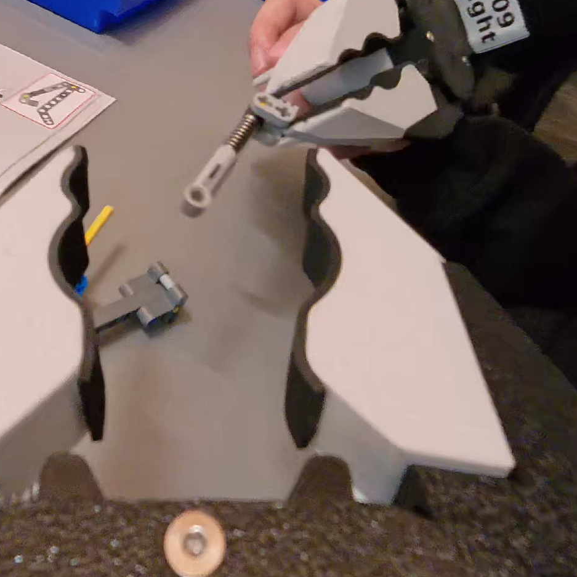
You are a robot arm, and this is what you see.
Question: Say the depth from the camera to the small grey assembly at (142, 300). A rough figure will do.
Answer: 23 centimeters

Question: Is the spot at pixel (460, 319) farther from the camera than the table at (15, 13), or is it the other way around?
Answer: the table at (15, 13)

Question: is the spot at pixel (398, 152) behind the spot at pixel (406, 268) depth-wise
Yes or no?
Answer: yes

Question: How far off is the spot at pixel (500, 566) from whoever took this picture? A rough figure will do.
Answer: 6 centimeters

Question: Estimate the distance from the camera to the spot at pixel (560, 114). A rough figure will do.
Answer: 301 centimeters

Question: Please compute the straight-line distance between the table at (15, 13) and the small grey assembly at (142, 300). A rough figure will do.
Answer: 31 centimeters

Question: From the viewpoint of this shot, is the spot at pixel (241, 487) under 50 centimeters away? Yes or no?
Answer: yes

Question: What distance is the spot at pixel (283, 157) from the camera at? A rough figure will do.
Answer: 38 centimeters

